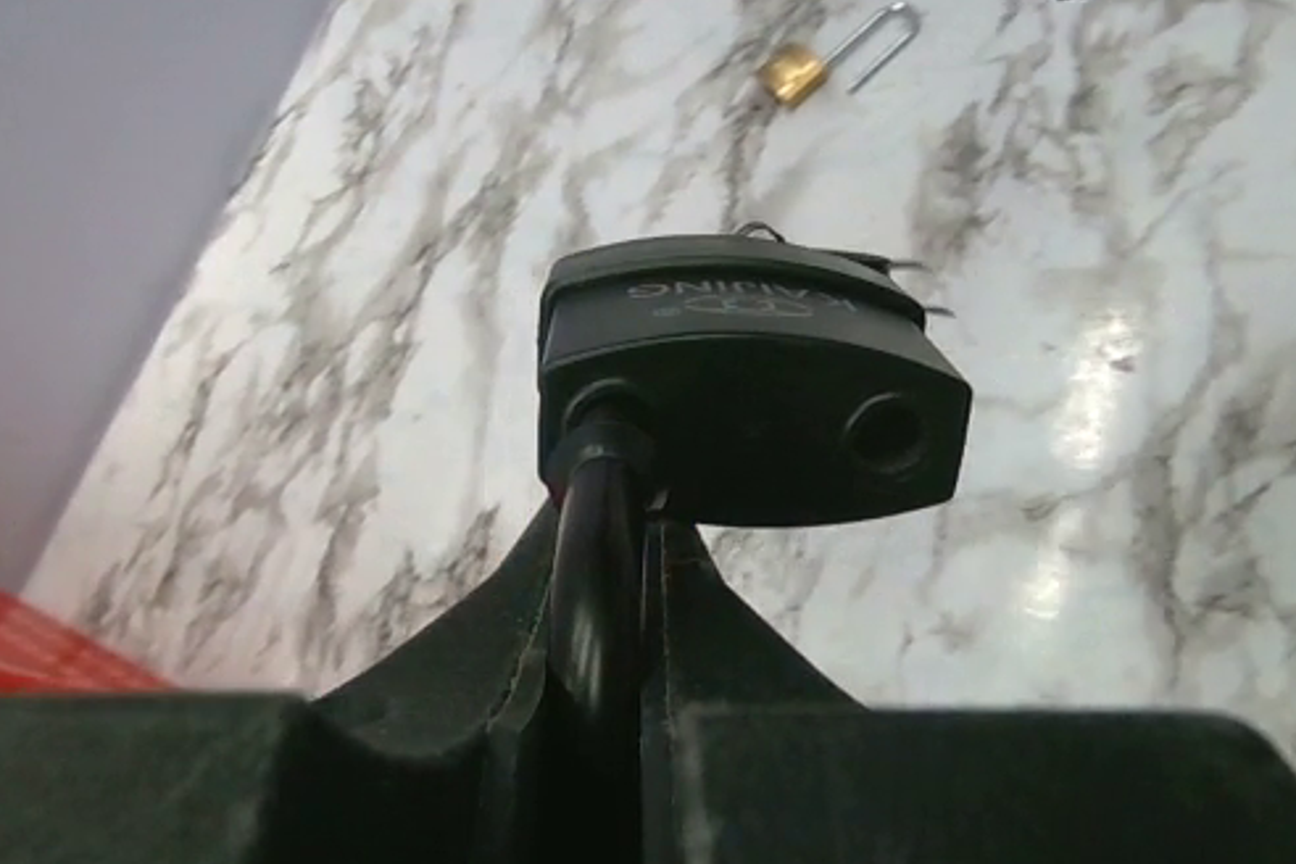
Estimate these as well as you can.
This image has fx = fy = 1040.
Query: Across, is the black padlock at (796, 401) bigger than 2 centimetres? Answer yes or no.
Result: Yes.
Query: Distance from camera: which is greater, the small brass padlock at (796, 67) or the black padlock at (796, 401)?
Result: The small brass padlock.
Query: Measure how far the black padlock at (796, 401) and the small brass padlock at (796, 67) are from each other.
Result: 45.1 centimetres.
